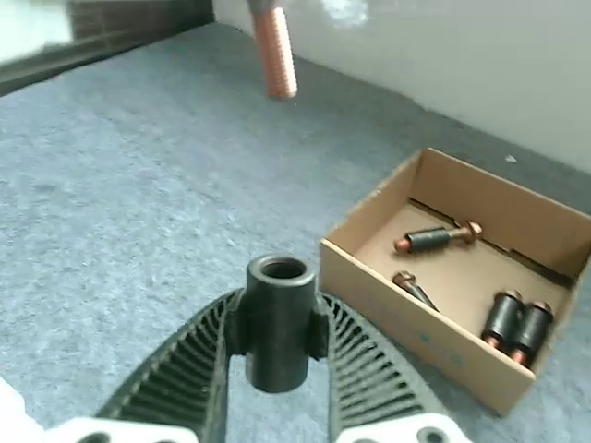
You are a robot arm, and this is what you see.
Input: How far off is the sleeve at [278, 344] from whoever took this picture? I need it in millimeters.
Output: around 116 millimeters
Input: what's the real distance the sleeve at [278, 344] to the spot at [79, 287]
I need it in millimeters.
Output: around 271 millimeters
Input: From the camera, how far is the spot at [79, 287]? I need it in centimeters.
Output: around 32.8 centimeters
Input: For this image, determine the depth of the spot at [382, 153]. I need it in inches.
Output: around 18.0 inches
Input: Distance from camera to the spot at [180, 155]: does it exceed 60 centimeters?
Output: no
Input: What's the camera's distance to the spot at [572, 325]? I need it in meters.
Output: around 0.305 meters
